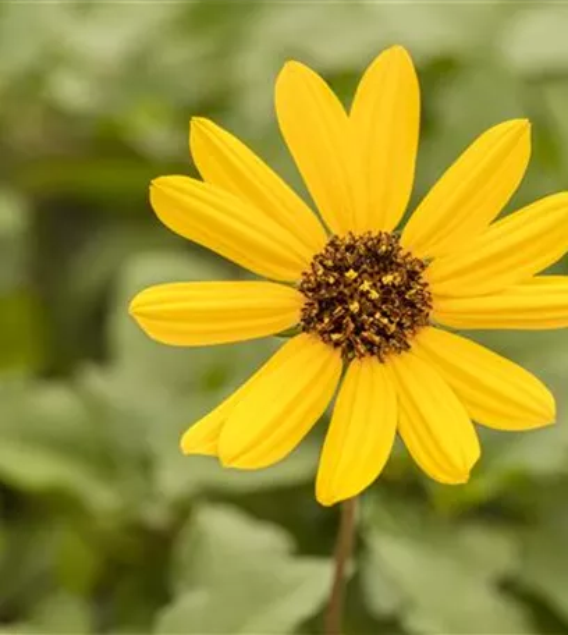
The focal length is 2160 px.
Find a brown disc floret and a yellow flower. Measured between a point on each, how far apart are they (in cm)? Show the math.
Brown disc floret: at (365, 295), depth ≈ 30.8 cm
Yellow flower: at (361, 284), depth ≈ 30.7 cm
Difference across the image ≈ 0.2 cm
Depth difference = 30.8 - 30.7 = 0.1 cm
Total distance = sqrt(difference across the image^2 + depth difference^2) = sqrt(0.2^2 + 0.1^2) = 0.2 cm
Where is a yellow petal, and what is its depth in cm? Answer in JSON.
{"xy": [386, 138], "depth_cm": 29.2}
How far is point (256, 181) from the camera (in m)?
0.291
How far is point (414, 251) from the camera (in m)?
0.300
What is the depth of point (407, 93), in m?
0.290
